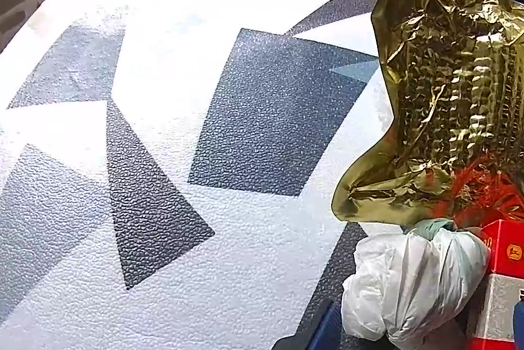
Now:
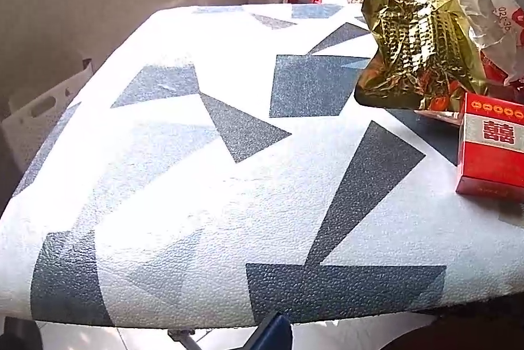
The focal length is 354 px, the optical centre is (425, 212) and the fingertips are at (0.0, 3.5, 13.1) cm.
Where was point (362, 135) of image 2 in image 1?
[329, 254]
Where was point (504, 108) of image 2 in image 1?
out of view
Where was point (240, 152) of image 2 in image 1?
[134, 261]
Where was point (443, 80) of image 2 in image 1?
[491, 182]
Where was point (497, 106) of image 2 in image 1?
out of view
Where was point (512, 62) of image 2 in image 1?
out of view
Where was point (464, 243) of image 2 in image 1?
out of view
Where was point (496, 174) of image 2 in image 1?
out of view
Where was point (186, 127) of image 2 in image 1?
[73, 179]
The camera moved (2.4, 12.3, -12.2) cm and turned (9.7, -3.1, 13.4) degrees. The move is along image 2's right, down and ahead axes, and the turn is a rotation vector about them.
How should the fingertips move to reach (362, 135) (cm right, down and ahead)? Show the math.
Same point in image 1: (329, 254)
Lens distortion: small
Corrected for the turn = (329, 254) rotated by (-9.7, 3.1, -13.4) degrees = (365, 335)
Disparity in y = 335 - 135 = 200 px
Pixels from centre = 335 - 212 = 123 px
Depth = (focal length * move down - pixels from centre * move ahead) / disparity = (354 * 12.3 - 123 * (-12.2)) / 200 = (4354.2 - (-1500.6)) / 200 = 5854.8 / 200 = 29.3 cm
Right of the camera ~ -5.3 cm
Down from the camera ~ -6.6 cm
Offset = (right, down, depth) - fingertips = (-5.3, -6.6, 29.3) - (0.0, 3.5, 13.1) = (-5.3, -10.1, 16.2) cm
Would closing now pinch that exact spot? no
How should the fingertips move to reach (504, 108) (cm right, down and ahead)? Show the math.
Same point in image 1: out of view, so can't triangulate
Estimated depth ~ 28.3 cm
Right of the camera ~ 6.7 cm
Down from the camera ~ -8.8 cm
Offset = (right, down, depth) - fingertips = (6.7, -8.8, 28.3) - (0.0, 3.5, 13.1) = (6.7, -12.3, 15.2) cm
Would closing now pinch that exact spot? no
